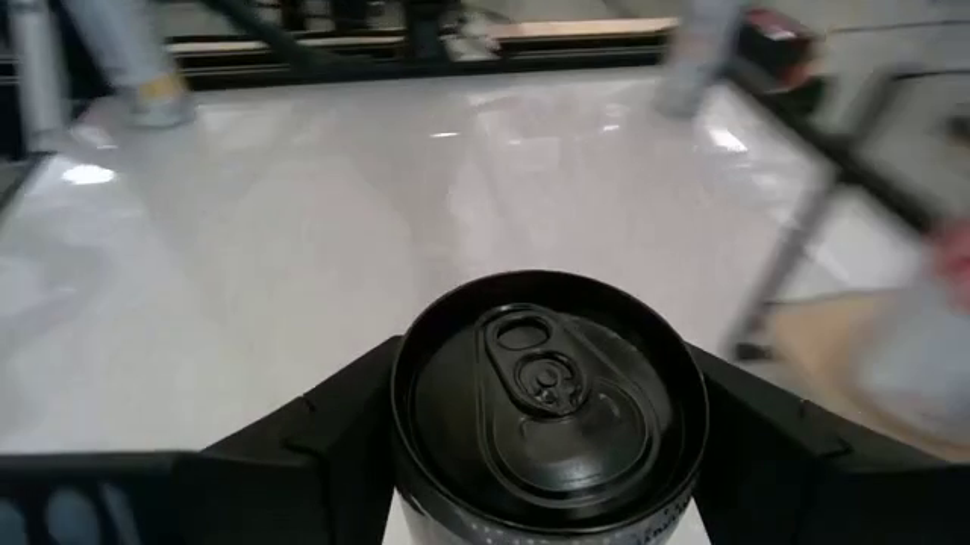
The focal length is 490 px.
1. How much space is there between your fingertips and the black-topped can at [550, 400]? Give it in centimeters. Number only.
2.5
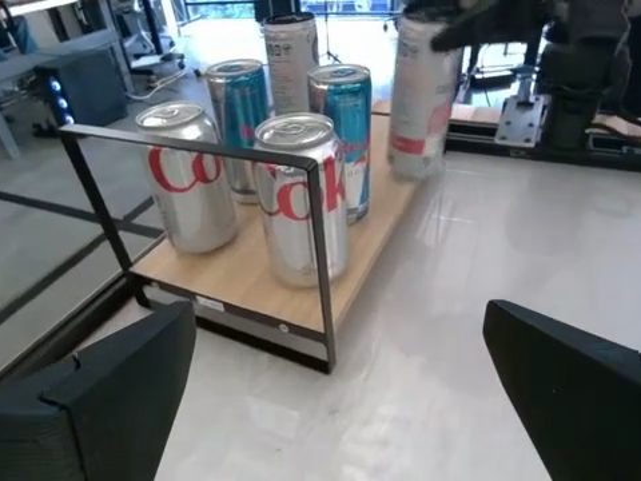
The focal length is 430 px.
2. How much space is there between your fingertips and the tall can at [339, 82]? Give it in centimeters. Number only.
26.8
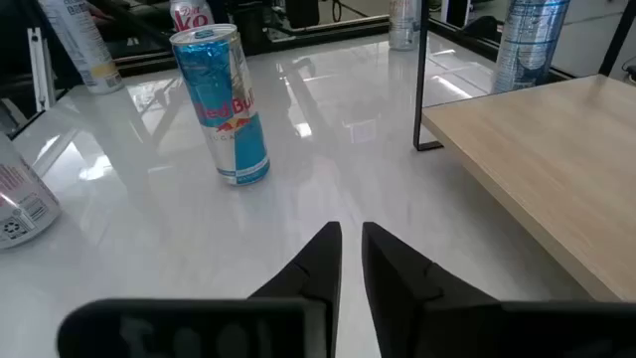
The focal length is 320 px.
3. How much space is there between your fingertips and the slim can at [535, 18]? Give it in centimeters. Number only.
34.4
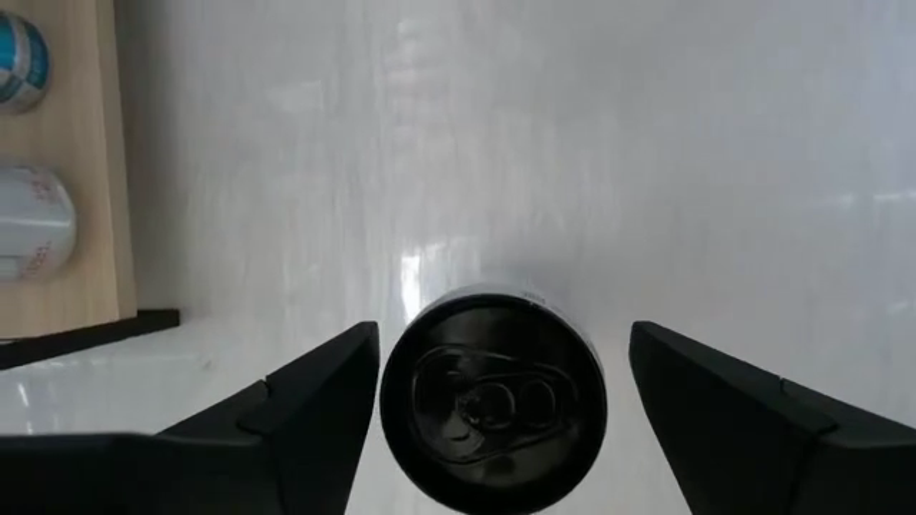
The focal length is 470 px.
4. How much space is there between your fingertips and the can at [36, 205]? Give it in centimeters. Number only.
25.3
